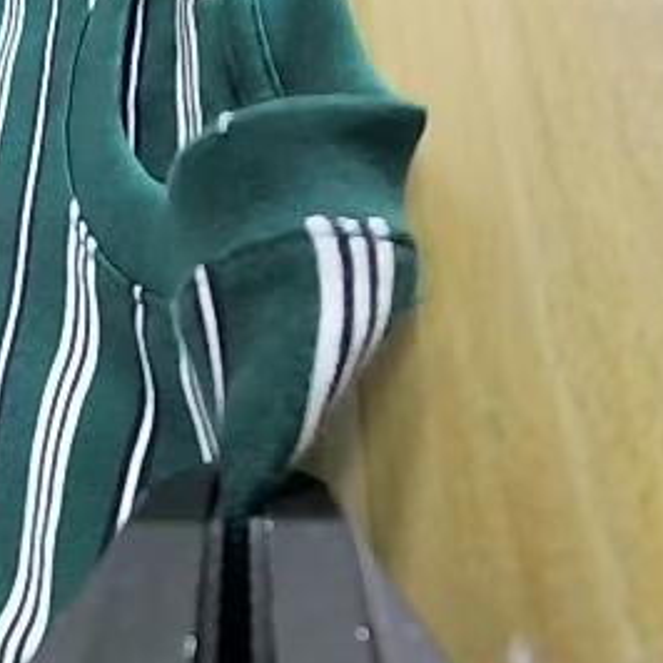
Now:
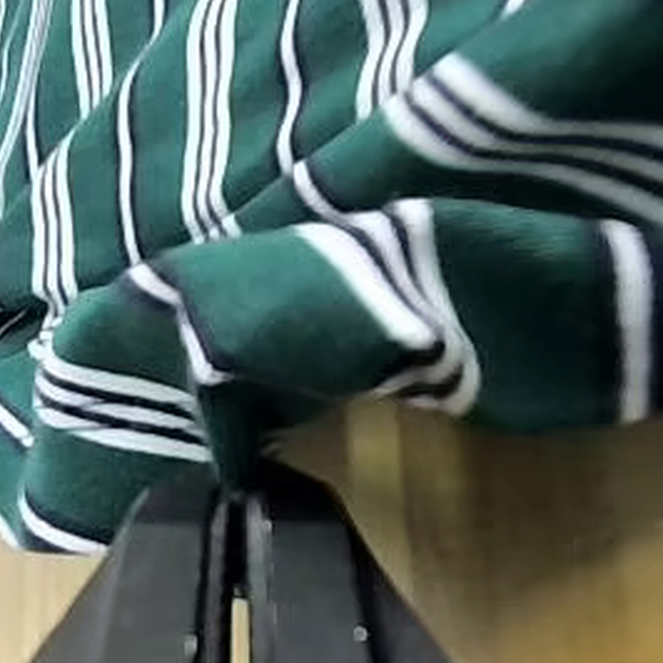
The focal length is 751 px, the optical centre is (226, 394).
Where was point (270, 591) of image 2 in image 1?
on the gripper
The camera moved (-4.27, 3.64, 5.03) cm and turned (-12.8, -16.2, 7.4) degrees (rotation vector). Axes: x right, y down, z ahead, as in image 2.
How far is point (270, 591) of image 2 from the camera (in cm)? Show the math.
In image 1: it moves with the camera, so can't triangulate
Estimated depth: about 6.8 cm
